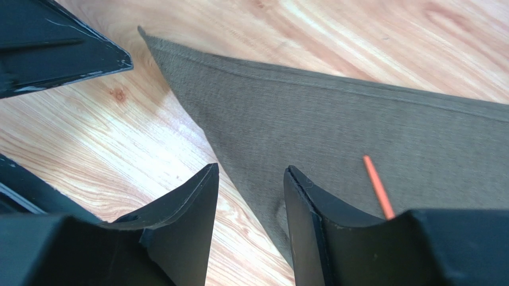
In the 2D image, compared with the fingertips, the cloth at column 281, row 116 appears higher.
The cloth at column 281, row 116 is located 11.8 cm from the end effector's fingertips.
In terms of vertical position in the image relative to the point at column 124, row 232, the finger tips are further up.
